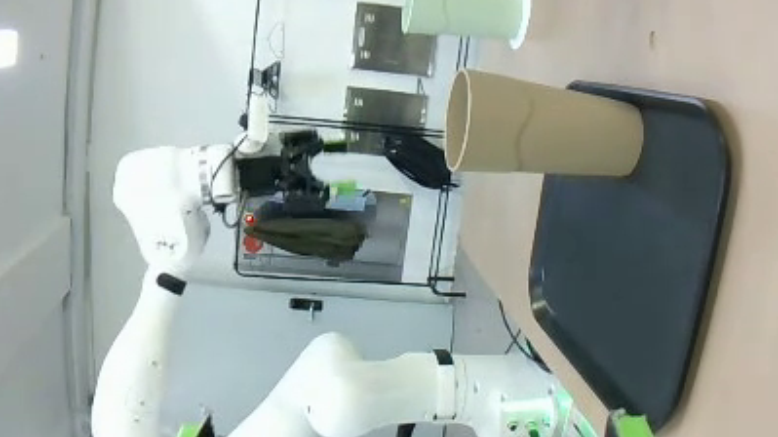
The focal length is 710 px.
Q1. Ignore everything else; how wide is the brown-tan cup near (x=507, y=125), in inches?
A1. 2.8 inches

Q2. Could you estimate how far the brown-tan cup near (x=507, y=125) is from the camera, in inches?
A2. 21.4 inches

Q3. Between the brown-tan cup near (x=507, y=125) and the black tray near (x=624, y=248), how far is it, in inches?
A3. 6.2 inches

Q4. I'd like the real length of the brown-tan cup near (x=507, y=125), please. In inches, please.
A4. 6.7 inches

